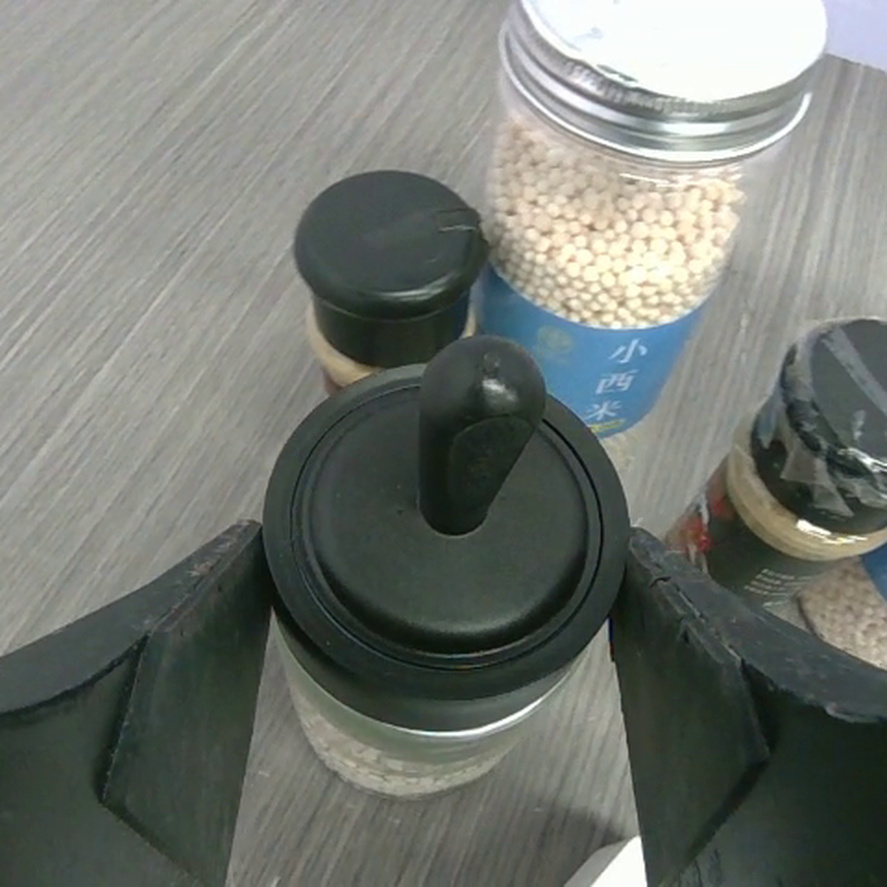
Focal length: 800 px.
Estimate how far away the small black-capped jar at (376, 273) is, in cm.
16.9
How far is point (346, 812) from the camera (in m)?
0.209
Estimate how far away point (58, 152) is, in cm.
32.1
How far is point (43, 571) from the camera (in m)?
0.236
